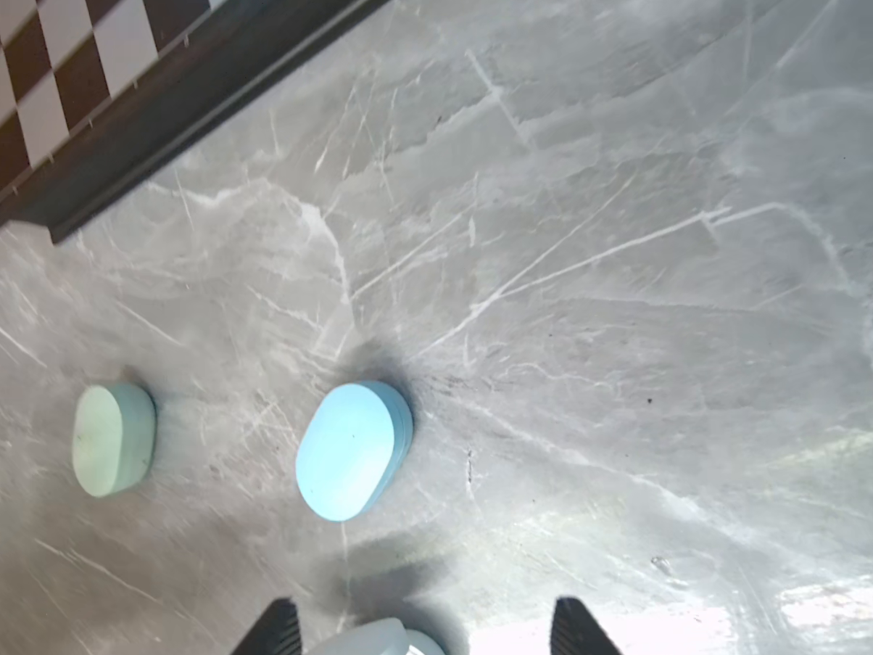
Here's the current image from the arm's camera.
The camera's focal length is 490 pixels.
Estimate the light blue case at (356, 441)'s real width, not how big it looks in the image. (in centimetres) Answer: 4.2 cm.
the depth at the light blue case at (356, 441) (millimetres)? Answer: 204 mm.
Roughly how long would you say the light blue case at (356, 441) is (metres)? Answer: 0.062 m.
